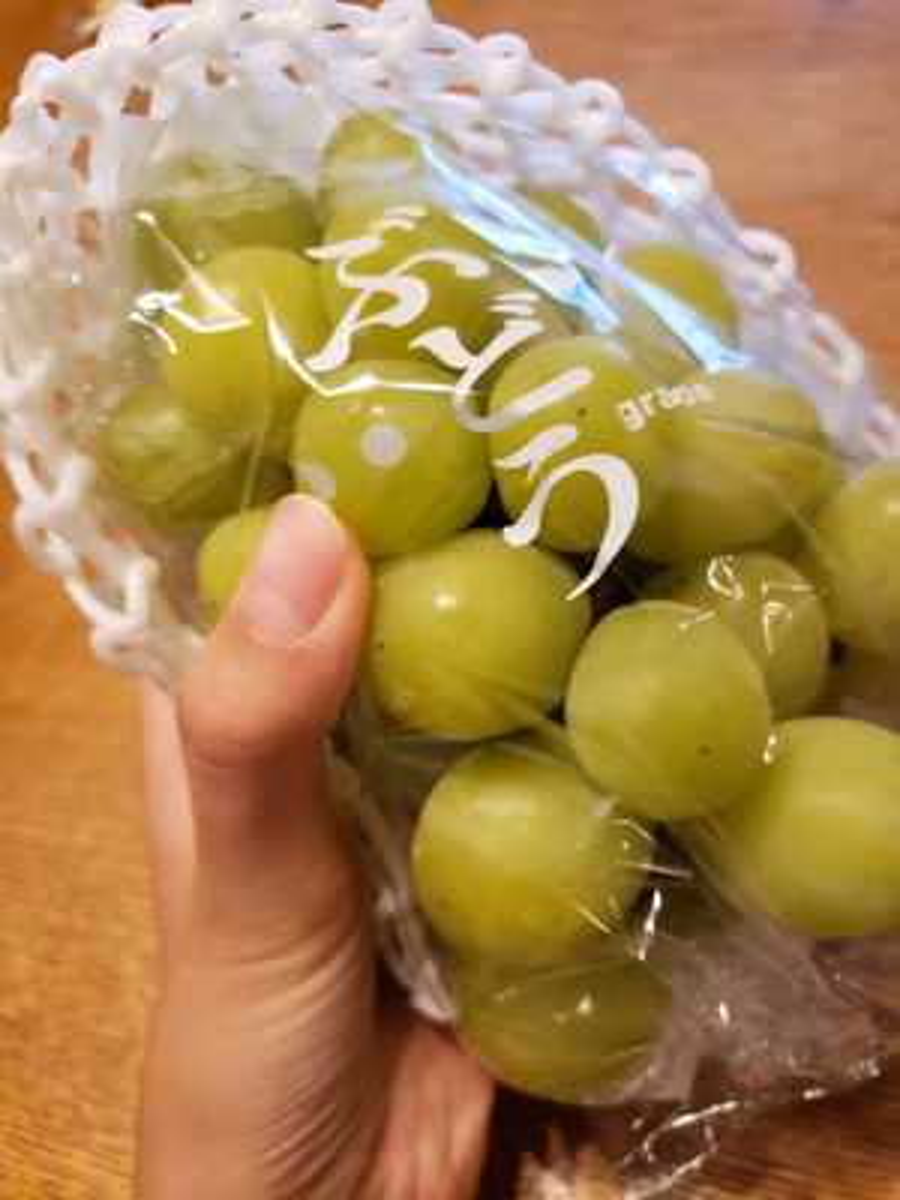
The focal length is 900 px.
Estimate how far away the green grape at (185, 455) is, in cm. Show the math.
Edges: (112, 409), (246, 504)
Real size ≈ 2.8 cm
Size in the image = sqrt((246 - 112)^2 + (504 - 409)^2) = 164 px
Depth = focal length * real size / size in the image = 900 * 2.8 / 164 = 15.4 cm
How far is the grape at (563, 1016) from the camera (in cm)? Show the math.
Edges: (458, 1020), (664, 1020)
Real size ≈ 2.7 cm
Size in the image = 664 - 458 = 206 px
Depth = focal length * real size / size in the image = 900 * 2.7 / 206 = 11.8 cm
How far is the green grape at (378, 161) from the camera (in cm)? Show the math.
Edges: (406, 116), (322, 222)
Real size ≈ 2.4 cm
Size in the image = sqrt((406 - 322)^2 + (222 - 116)^2) = 135 px
Depth = focal length * real size / size in the image = 900 * 2.4 / 135 = 16.0 cm
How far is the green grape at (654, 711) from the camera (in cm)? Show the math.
Edges: (667, 601), (667, 822)
Real size ≈ 3.0 cm
Size in the image = 822 - 601 = 221 px
Depth = focal length * real size / size in the image = 900 * 3.0 / 221 = 12.2 cm
